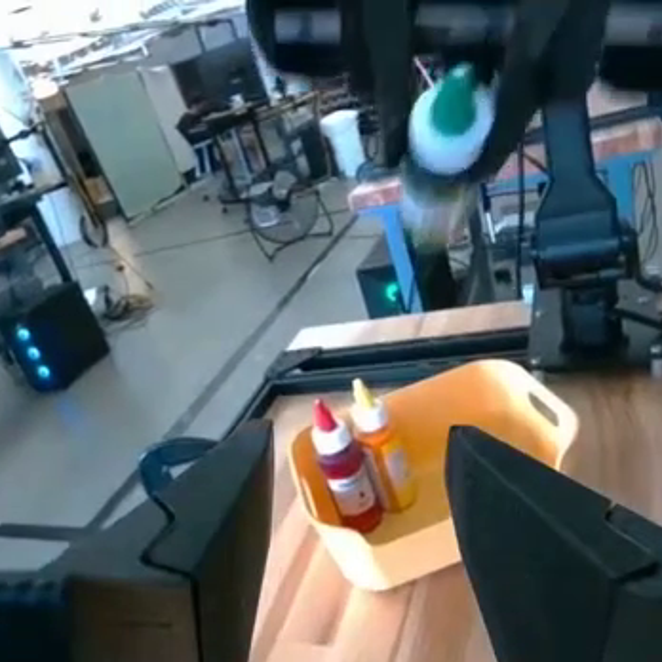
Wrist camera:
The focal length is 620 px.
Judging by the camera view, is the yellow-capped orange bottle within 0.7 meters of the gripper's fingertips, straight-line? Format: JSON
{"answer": true}
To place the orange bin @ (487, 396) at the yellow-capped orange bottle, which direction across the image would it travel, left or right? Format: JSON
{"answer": "left"}
